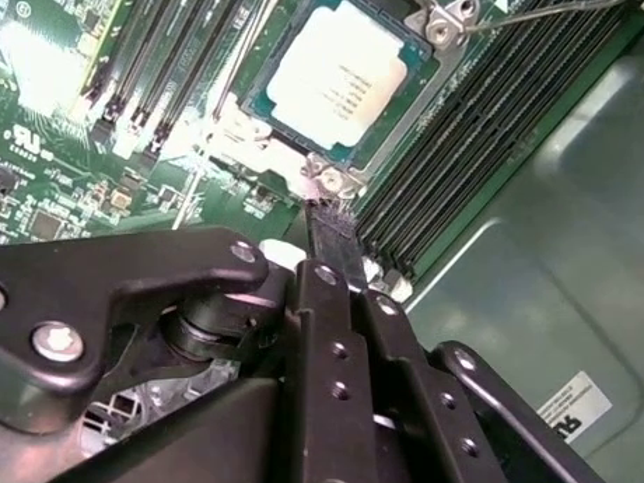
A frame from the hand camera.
**Question:** What is the depth value of the cpu at [333, 73]? [inches]
**Answer:** 8

**Question:** how far away is pixel [45, 125] from the cpu at [333, 73]
[inches]
**Answer:** 5

**Question:** What's the z-distance of pixel [83, 366] from the camera? [inches]
**Answer:** 3

**Question:** Next, the distance between pixel [133, 305] and pixel [490, 353]. [inches]
**Answer:** 6

